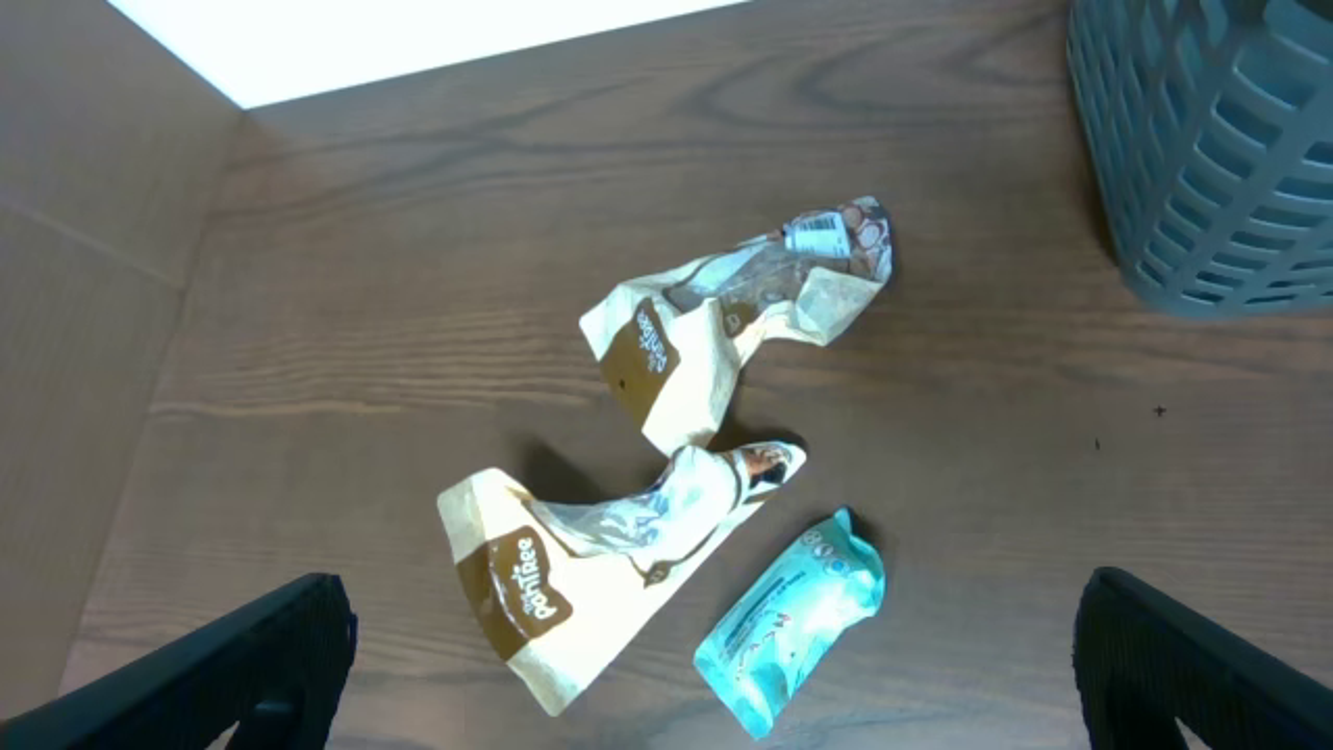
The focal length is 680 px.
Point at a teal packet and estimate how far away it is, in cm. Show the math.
Pixel: (817, 592)
Edge pixels: (723, 699), (864, 542)
Size in the image = √((864 − 723)² + (699 − 542)²) = 211 px
Physical size ≈ 11.4 cm
Distance = focal length × physical size / size in the image = 680 × 11.4 / 211 = 36.7 cm
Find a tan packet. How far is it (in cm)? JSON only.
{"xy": [677, 330], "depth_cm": 41.9}
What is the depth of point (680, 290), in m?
0.46
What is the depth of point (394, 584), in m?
0.49
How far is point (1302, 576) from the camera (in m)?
0.34
